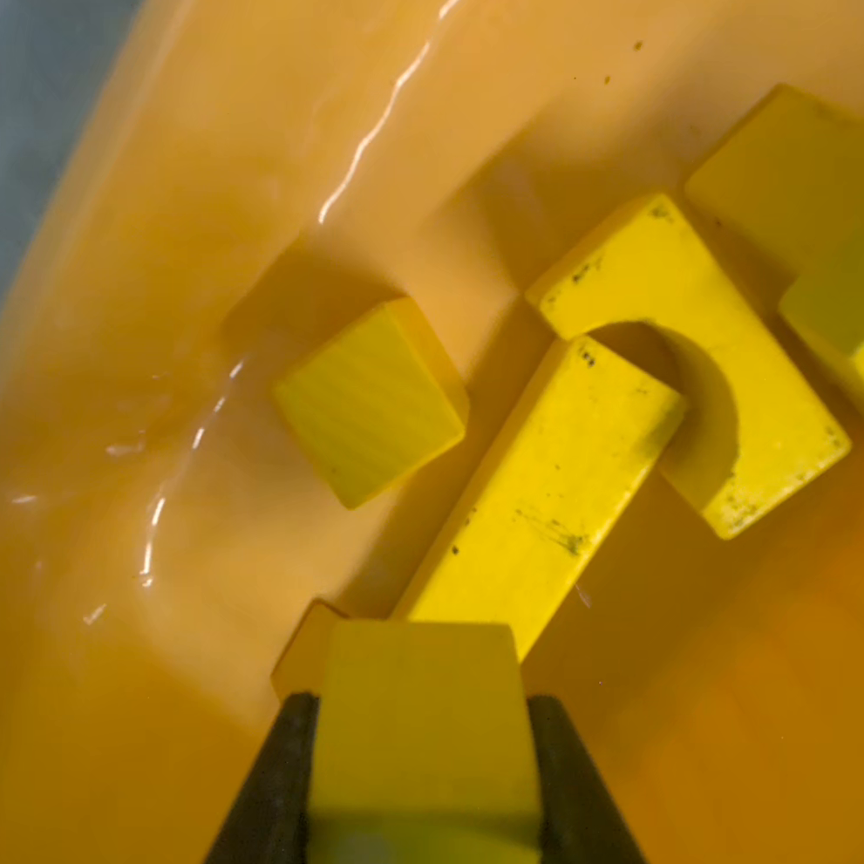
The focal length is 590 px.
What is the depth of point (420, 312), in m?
0.133
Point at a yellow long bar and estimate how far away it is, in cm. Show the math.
Position in the image: (548, 502)
Edge pixels: (479, 469), (600, 543)
Span in pixels = √((600 − 479)² + (543 − 469)²) = 142 px
Actual span ≈ 3.0 cm
Distance = focal length × actual span ÷ span in pixels = 590 × 3.0 ÷ 142 = 12.5 cm
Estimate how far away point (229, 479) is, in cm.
15.4
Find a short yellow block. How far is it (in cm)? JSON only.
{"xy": [418, 666], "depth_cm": 7.4}
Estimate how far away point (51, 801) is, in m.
0.123
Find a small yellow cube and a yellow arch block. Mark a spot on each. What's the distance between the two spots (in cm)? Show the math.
Small yellow cube: at (370, 401), depth ≈ 11.8 cm
Yellow arch block: at (756, 394), depth ≈ 11.2 cm
Gap in the image plane ≈ 7.4 cm
Depth gap = 11.8 − 11.2 = 0.6 cm
Total distance = √(gap in the image plane² + depth gap²) = √(7.4² + 0.6²) = 7.4 cm
